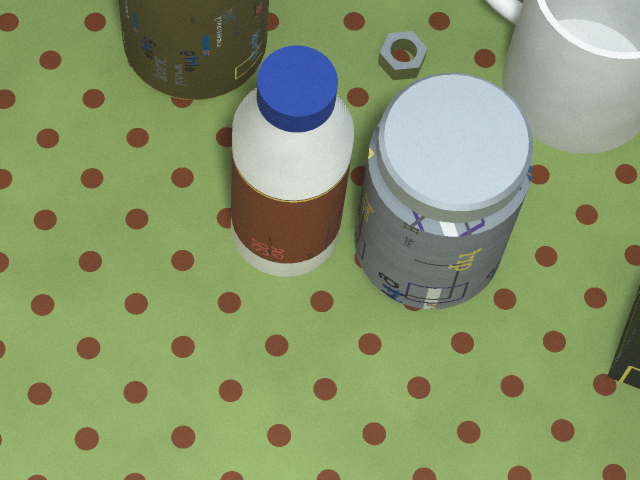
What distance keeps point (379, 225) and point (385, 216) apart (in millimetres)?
13

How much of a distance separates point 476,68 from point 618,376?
16.1cm

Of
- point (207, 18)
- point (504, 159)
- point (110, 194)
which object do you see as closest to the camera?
point (504, 159)

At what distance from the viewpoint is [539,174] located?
77.9cm

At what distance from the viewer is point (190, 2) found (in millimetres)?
703

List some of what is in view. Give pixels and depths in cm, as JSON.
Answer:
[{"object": "jar", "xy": [442, 189], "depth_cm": 65.7}]

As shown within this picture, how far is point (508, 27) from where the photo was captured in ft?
2.653

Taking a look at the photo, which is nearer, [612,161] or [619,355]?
[619,355]

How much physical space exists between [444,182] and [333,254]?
111mm

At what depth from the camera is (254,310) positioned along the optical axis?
0.745 meters

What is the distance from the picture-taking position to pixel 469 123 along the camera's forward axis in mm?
669

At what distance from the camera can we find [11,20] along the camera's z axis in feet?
2.611

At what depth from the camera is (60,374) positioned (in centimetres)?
72.9

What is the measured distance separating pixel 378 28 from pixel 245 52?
0.077 metres

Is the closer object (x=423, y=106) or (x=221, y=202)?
(x=423, y=106)

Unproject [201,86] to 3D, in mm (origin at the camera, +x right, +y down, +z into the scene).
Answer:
(-53, -68, 768)

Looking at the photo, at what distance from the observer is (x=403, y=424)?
728 millimetres

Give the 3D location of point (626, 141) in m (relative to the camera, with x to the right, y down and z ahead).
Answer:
(0.140, -0.045, 0.786)
